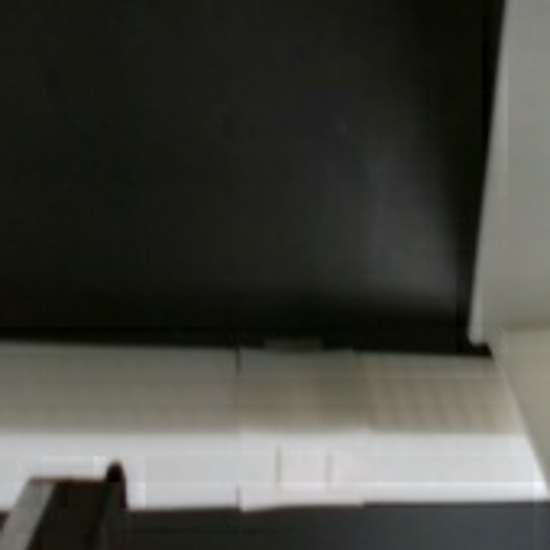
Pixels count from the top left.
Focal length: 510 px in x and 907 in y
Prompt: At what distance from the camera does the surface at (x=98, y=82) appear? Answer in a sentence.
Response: Its depth is about 0.185 meters.

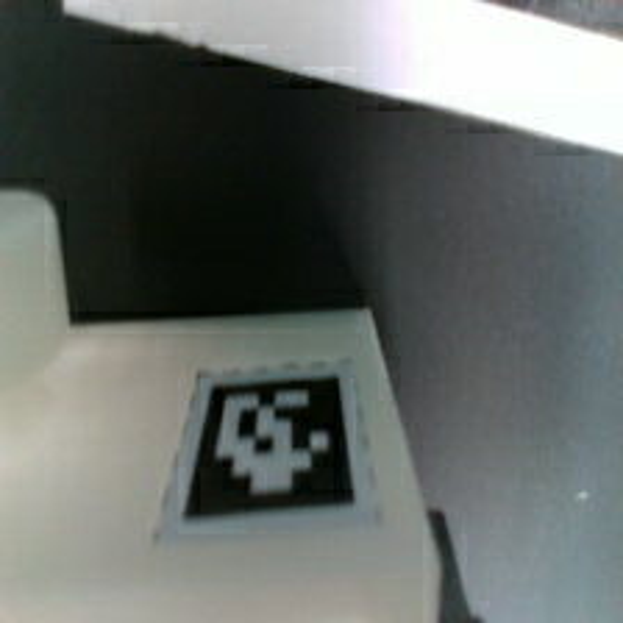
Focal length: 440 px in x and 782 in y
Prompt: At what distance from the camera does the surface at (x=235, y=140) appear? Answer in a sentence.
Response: Its depth is about 0.085 meters.

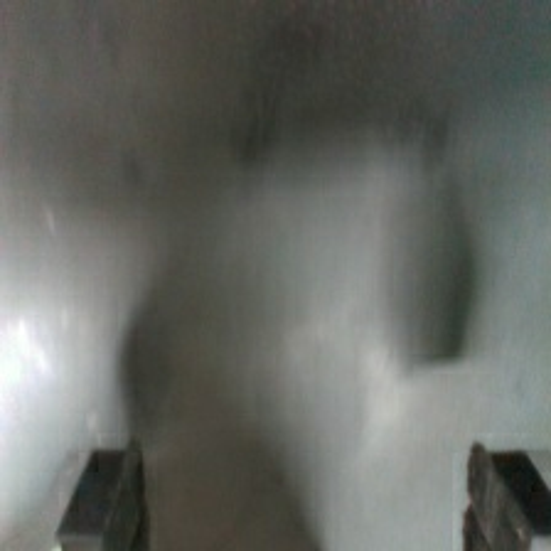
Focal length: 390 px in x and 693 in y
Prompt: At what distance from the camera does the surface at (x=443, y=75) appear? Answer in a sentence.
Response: Its depth is about 0.075 meters.

